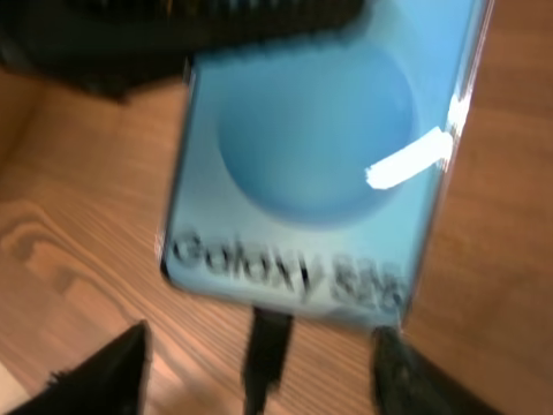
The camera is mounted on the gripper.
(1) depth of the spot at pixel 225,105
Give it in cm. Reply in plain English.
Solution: In camera coordinates, the spot at pixel 225,105 has a depth of 10.3 cm.
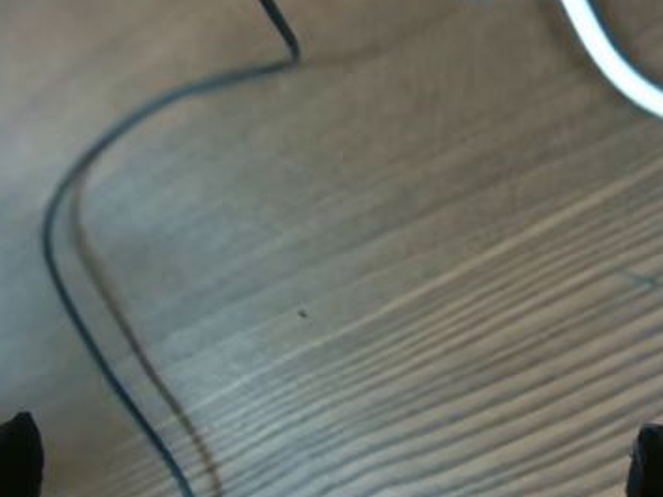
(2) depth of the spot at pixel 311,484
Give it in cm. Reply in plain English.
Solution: In camera coordinates, the spot at pixel 311,484 has a depth of 27.9 cm.
